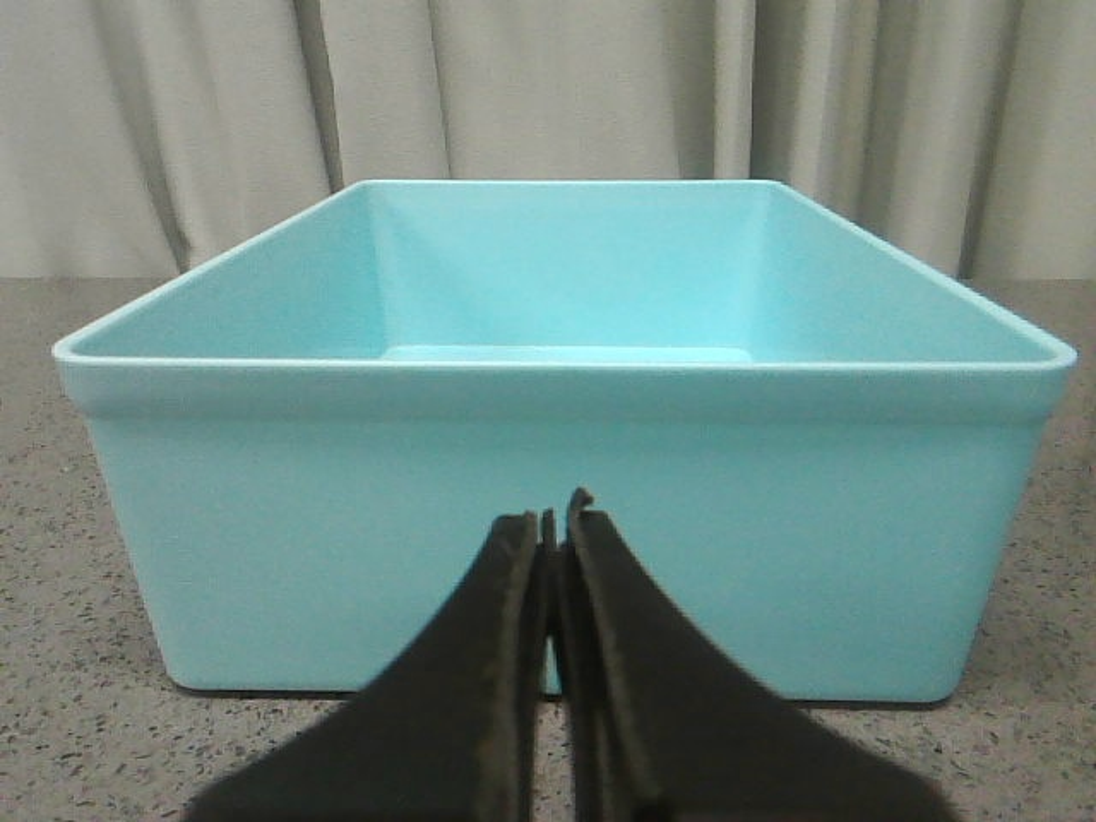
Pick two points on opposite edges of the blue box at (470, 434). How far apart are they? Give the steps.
Physical size ≈ 21.9 cm
Endpoints: (90, 428), (1037, 445)
Size in pixels = √((1037 - 90)² + (445 - 428)²) = 947 px
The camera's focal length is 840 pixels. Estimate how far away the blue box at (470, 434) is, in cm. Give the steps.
Depth = focal length · physical size / size in pixels = 840 · 21.9 / 947 = 19.4 cm
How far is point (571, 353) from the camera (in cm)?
49.8
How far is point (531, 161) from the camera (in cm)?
65.9
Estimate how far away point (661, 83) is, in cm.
62.9
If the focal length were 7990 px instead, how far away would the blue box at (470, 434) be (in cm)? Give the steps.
Depth = focal length · physical size / size in pixels = 7990 · 21.9 / 947 = 184.8 cm
